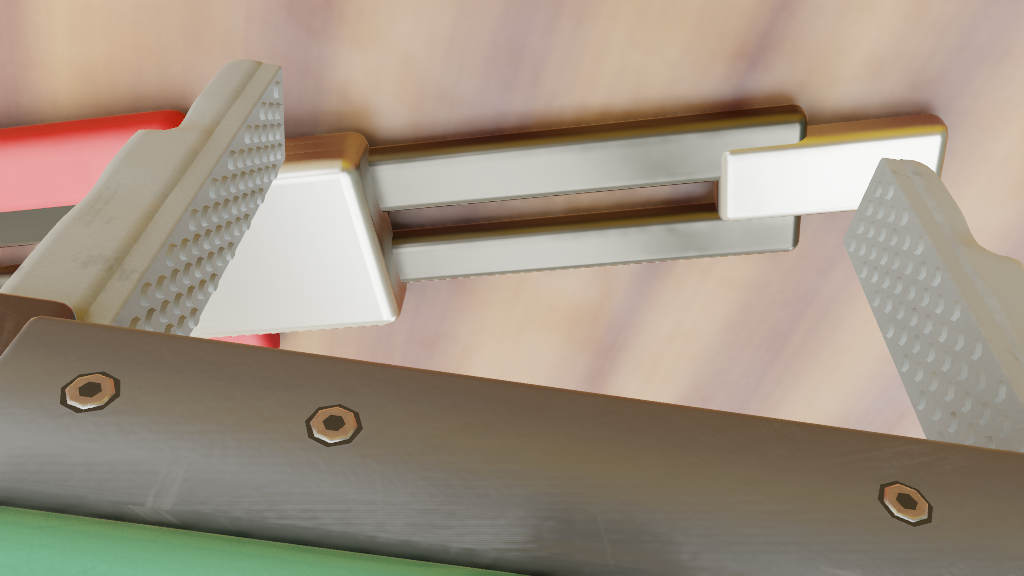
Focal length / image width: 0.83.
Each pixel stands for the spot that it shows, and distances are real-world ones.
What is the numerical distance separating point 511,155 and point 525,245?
25 millimetres

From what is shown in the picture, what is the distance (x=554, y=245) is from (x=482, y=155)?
0.030m

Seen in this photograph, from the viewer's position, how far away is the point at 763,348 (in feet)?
0.777

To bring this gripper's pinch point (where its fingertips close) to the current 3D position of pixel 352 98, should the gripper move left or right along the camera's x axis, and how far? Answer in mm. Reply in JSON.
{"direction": "left", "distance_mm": 49}

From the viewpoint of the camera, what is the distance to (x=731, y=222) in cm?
20.3

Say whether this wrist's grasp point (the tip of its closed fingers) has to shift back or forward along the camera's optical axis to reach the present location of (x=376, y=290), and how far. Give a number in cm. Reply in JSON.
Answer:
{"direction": "forward", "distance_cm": 4.7}

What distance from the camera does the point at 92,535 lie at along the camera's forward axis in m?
0.062

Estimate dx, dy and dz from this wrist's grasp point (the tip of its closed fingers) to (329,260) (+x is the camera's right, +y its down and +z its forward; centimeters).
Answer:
(-5.6, 1.8, 4.2)

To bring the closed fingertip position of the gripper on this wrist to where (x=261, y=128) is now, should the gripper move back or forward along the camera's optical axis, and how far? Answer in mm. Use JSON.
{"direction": "back", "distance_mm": 18}

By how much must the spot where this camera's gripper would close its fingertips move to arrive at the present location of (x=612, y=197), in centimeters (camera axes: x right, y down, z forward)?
(1.3, 0.3, 4.7)

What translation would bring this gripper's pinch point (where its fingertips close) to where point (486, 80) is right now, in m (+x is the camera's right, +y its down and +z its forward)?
(-0.018, -0.022, 0.030)

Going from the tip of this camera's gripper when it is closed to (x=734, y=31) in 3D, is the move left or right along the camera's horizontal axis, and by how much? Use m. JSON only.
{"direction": "right", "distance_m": 0.035}

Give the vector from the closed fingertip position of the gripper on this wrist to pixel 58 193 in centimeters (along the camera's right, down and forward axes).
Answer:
(-12.0, 0.3, 3.9)

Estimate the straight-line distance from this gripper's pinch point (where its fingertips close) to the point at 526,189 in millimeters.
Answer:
39

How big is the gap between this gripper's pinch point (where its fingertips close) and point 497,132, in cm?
4.3

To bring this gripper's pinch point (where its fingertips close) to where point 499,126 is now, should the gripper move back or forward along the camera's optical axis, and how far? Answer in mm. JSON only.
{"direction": "forward", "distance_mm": 37}

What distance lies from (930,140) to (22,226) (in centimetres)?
21.8

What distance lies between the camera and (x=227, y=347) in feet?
0.258

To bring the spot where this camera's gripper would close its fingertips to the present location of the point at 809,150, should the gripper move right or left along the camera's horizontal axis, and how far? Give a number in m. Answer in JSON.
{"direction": "right", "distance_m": 0.054}

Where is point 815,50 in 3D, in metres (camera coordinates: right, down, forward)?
(0.066, -0.051, 0.184)
